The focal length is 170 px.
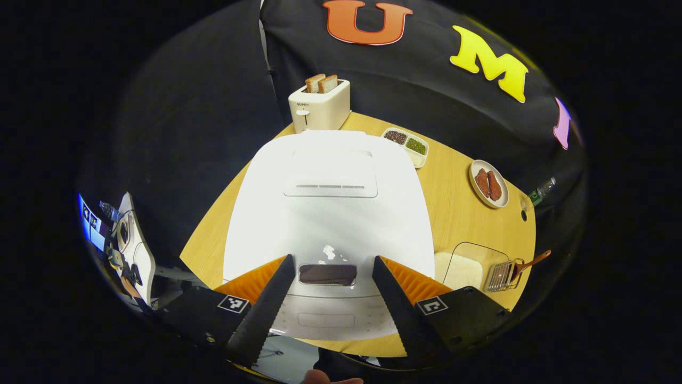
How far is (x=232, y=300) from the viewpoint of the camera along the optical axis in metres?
0.07

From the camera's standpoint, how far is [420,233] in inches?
6.34

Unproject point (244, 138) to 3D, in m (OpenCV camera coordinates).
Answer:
(-0.435, -0.292, 0.650)

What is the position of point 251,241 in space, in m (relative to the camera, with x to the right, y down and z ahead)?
(-0.089, 0.053, 0.149)

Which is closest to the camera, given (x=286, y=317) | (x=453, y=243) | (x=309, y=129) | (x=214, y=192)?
(x=286, y=317)

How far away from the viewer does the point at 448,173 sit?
1.364 ft

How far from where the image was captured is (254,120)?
2.051ft

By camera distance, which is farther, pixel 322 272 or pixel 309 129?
pixel 309 129

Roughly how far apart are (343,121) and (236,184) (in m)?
0.37

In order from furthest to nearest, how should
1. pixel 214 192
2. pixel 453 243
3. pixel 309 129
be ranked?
pixel 214 192, pixel 309 129, pixel 453 243

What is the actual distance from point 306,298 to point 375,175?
168 millimetres

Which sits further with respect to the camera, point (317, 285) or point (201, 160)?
point (201, 160)

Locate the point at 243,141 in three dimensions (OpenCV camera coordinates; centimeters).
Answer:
(-44.3, -28.2, 65.2)

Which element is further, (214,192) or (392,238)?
(214,192)

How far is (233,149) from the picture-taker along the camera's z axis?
0.64m

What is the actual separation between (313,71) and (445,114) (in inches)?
20.58

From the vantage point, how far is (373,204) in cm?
17.8

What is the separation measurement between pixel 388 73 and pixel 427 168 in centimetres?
38.8

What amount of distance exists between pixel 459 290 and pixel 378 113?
2.140ft

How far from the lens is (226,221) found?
1.078 feet

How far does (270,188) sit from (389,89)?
1.827 ft

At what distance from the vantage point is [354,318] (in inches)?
4.58

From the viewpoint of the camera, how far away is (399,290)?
0.302 feet
